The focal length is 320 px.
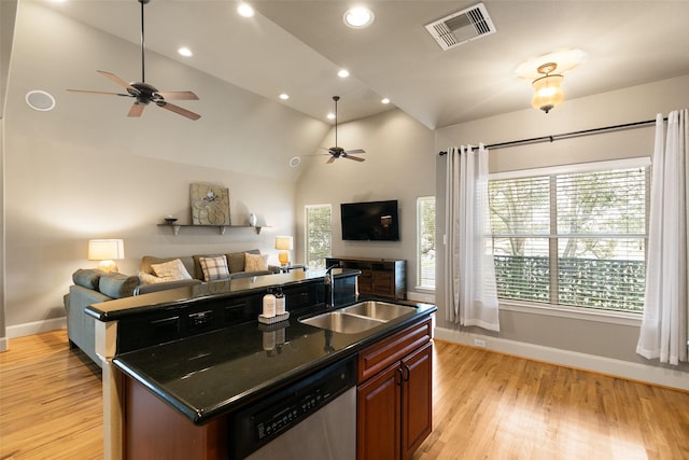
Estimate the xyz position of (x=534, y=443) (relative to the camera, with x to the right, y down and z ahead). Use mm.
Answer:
(1313, 1472, 2195)

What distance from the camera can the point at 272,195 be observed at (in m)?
7.54

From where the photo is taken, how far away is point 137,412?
1.26 m

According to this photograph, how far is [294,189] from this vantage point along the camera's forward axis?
8070 mm

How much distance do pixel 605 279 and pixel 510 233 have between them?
38.9 inches

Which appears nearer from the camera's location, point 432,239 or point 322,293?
point 322,293

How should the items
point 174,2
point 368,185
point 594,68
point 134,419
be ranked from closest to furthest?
point 134,419 → point 594,68 → point 174,2 → point 368,185

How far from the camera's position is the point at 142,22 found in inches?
129

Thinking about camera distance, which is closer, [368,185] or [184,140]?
[184,140]

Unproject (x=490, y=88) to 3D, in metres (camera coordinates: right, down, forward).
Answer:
(1.42, -1.38, 3.10)

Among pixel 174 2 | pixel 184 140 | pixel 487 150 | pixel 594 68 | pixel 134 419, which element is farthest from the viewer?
pixel 184 140

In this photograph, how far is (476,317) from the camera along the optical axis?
389 cm

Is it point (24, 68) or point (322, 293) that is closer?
point (322, 293)

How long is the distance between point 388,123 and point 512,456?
19.0 feet

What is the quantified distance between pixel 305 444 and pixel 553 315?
334cm

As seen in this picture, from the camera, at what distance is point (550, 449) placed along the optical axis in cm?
213

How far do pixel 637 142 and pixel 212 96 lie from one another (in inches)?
217

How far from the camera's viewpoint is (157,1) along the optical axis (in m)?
3.20

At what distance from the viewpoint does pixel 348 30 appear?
2174mm

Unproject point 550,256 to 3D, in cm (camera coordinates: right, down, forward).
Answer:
(230, 30, 354)

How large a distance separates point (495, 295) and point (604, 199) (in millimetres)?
1477

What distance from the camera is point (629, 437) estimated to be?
2.23 meters

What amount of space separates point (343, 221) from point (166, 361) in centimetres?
589
